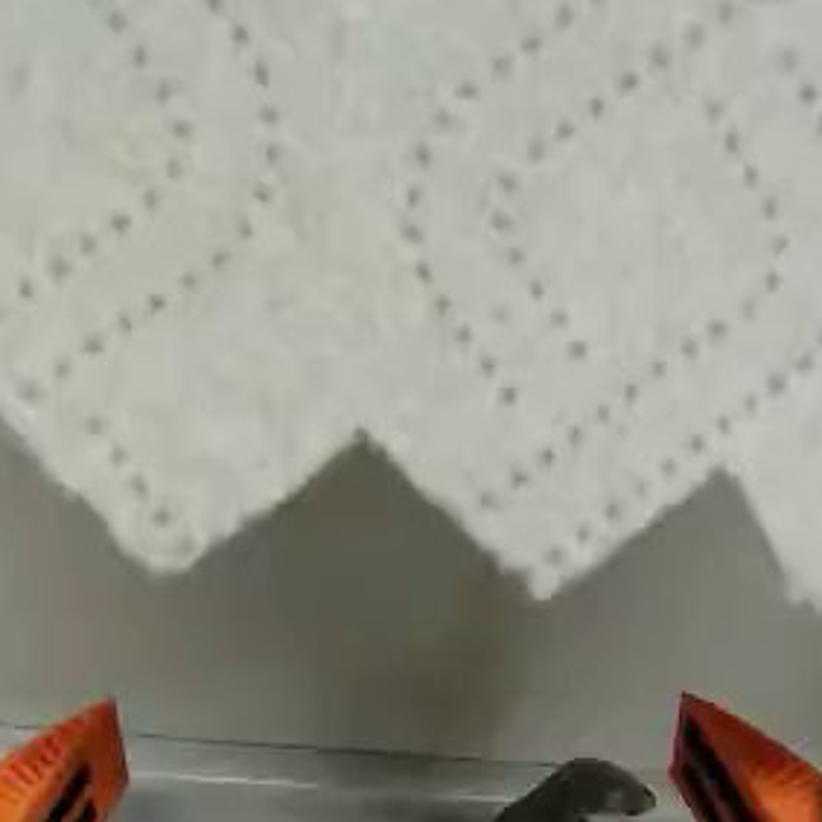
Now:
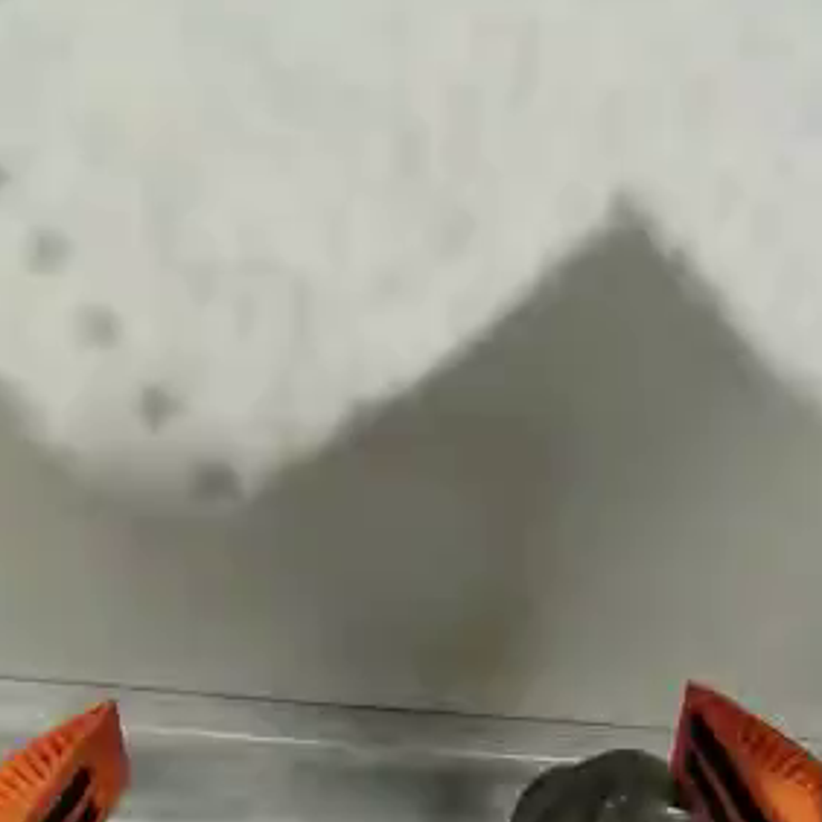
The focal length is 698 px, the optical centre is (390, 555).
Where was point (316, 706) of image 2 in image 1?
[306, 752]
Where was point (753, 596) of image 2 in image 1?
[709, 641]
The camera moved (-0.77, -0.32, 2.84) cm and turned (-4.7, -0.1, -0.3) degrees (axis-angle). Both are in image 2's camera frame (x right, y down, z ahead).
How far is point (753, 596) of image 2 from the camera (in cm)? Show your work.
In image 1: (709, 641)
Lens distortion: small
With the camera's turn undone = (709, 641) rotated by (4.7, 0.1, 0.3) degrees = (708, 585)
Disparity in x = 708 - 753 = -45 px
Pixels from centre = 708 - 390 = 318 px
Depth = (focal length * move right - pixels from centre * move ahead) / disparity = (698 * (-0.77) - 318 * 2.84) / (-45) = (-537.46 - 903.12) / (-45) = -1440.58 / (-45) = 32.0 cm
